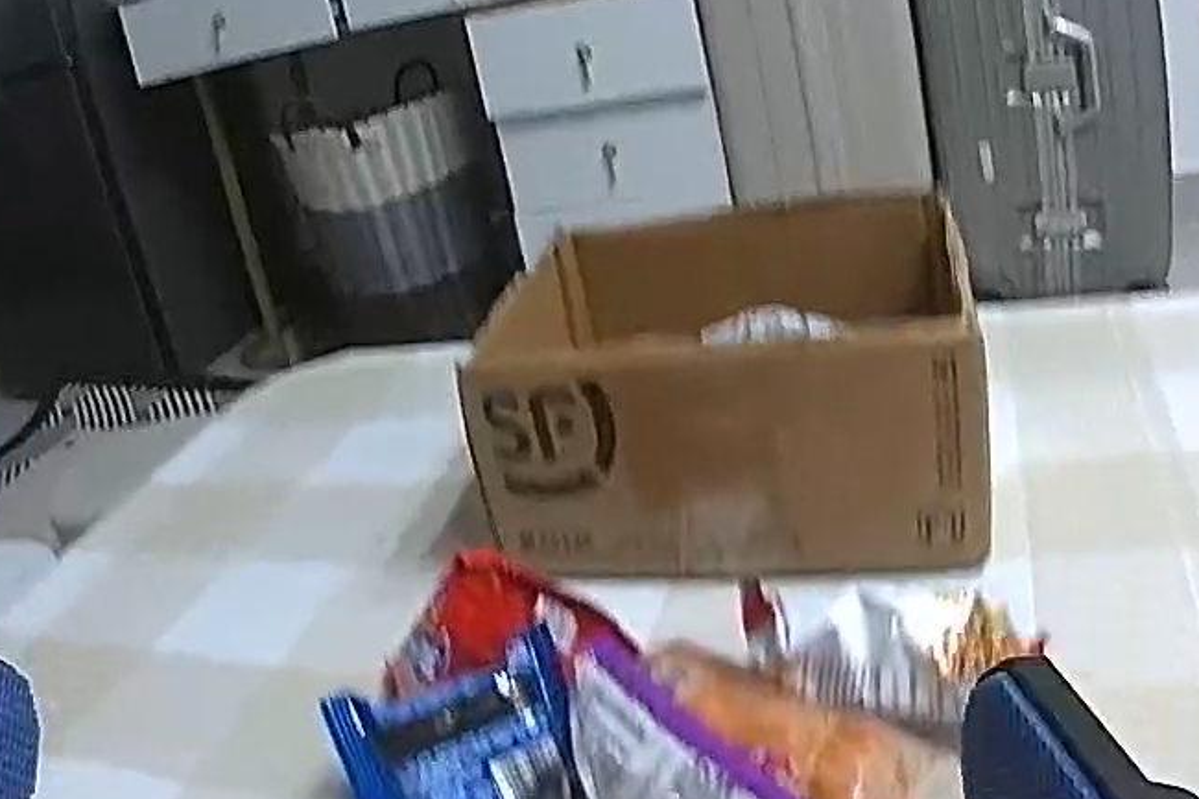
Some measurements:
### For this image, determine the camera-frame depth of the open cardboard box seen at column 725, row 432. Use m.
0.405 m

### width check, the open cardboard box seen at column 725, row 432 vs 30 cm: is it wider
no

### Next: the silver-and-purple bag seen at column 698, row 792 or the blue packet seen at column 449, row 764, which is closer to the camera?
the silver-and-purple bag

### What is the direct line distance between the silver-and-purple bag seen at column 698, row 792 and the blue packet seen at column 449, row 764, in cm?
10.2 cm

